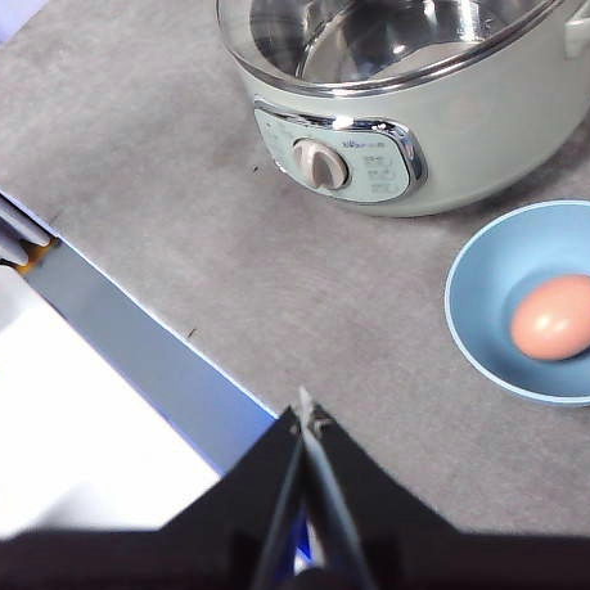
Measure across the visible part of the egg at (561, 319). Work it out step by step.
Actual size: about 4.9 cm
Endpoints: (561, 275), (561, 360)
Size in the image = 360 - 275 = 85 px
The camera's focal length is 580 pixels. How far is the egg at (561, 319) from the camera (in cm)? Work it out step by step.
Distance = focal length * actual size / size in the image = 580 * 4.9 / 85 = 33.4 cm
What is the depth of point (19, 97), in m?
0.687
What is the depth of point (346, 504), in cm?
8.6
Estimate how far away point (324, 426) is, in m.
0.117
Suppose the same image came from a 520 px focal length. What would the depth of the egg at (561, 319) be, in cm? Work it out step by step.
Distance = focal length * actual size / size in the image = 520 * 4.9 / 85 = 30.0 cm
